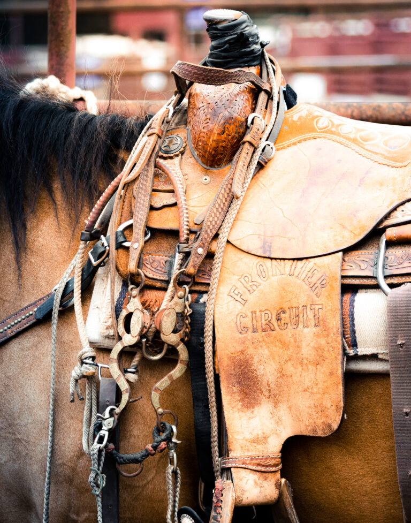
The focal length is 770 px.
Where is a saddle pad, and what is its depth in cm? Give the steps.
Location: (353, 319)
Opposite edges: (90, 309), (385, 328)
Span in the image = √((385 − 90)² + (328 − 309)²) = 296 px
Physical span ≈ 47.0 cm
Distance from the camera = focal length × physical span ÷ span in the image = 770 × 47.0 ÷ 296 = 122.3 cm
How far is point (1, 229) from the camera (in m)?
1.468
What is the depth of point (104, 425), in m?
1.255
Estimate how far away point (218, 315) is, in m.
1.245
